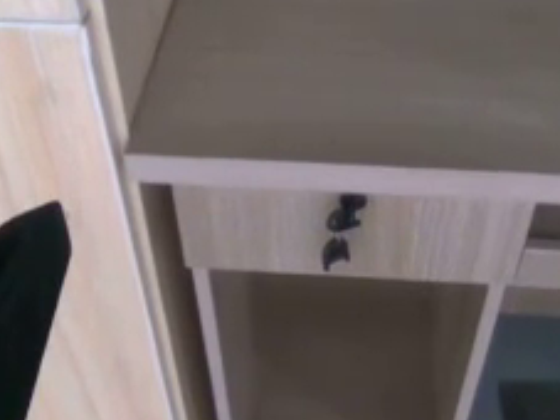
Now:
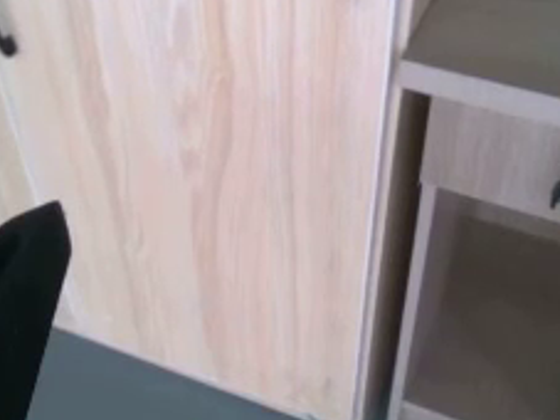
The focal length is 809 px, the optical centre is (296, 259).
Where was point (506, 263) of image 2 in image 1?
[313, 290]
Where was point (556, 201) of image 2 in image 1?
[329, 261]
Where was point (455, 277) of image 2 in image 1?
[265, 319]
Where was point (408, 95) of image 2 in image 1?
[146, 187]
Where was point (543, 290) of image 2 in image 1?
[355, 309]
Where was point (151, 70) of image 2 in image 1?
out of view
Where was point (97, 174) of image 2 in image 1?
out of view
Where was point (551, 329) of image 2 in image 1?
[371, 348]
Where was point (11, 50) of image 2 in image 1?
out of view
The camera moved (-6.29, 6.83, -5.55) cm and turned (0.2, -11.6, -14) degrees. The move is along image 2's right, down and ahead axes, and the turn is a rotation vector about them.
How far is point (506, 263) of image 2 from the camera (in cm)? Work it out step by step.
In image 1: (313, 290)
Lens distortion: small
Without the rotation = (313, 290) rotated by (-0.2, 11.6, 14) degrees = (470, 317)
Disparity in y = 317 - 263 = 54 px
Pixels from centre = 317 - 259 = 58 px
Depth = (focal length * move down - pixels from centre * move ahead) / disparity = (809 * 6.83 - 58 * (-5.55)) / 54 = (5525.47 - (-321.9)) / 54 = 5847.37 / 54 = 108.3 cm
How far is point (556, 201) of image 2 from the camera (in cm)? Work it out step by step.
In image 1: (329, 261)
Lens distortion: small
Without the rotation = (329, 261) rotated by (-0.2, 11.6, 14) degrees = (493, 292)
Disparity in y = 292 - 201 = 91 px
Pixels from centre = 292 - 259 = 33 px
Depth = (focal length * move down - pixels from centre * move ahead) / disparity = (809 * 6.83 - 33 * (-5.55)) / 91 = (5525.47 - (-183.15)) / 91 = 5708.62 / 91 = 62.7 cm
